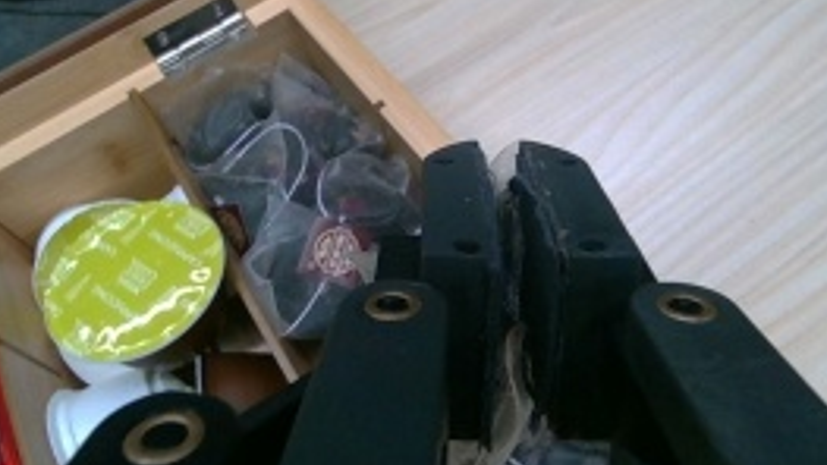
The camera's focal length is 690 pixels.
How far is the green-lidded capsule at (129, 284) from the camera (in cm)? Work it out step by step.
Real size ≈ 5.4 cm
Edge pixels: (41, 307), (224, 261)
Size in pixels = sqrt((224 - 41)^2 + (307 - 261)^2) = 189 px
Distance = focal length * real size / size in pixels = 690 * 5.4 / 189 = 19.7 cm
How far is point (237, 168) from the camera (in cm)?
24.5
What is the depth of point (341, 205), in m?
0.230
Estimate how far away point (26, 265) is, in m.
0.255
